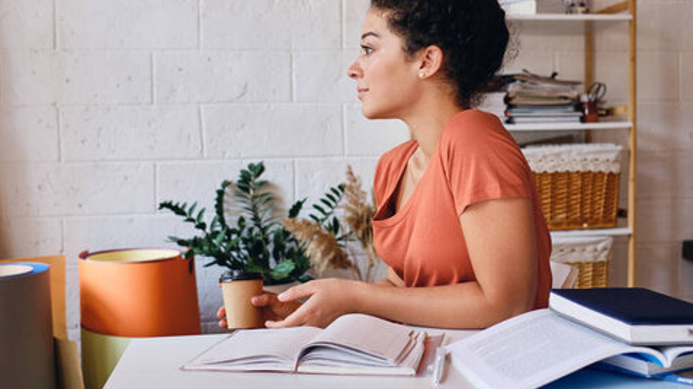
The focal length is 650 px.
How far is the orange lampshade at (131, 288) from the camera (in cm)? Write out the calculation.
Edge pixels: (79, 293), (197, 293)
Actual size ~ 28.6 cm
Apparent size = 197 - 79 = 118 px
Distance from the camera = focal length * actual size / apparent size = 650 * 28.6 / 118 = 157.5 cm
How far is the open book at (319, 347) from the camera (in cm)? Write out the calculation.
Edge pixels: (202, 352), (423, 356)
Actual size ~ 30.4 cm
Apparent size = sqrt((423 - 202)**2 + (356 - 352)**2) = 221 px
Distance from the camera = focal length * actual size / apparent size = 650 * 30.4 / 221 = 89.4 cm
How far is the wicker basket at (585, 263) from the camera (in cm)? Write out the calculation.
Edge pixels: (551, 259), (611, 259)
Actual size ~ 22.4 cm
Apparent size = 611 - 551 = 60 px
Distance from the camera = focal length * actual size / apparent size = 650 * 22.4 / 60 = 242.7 cm
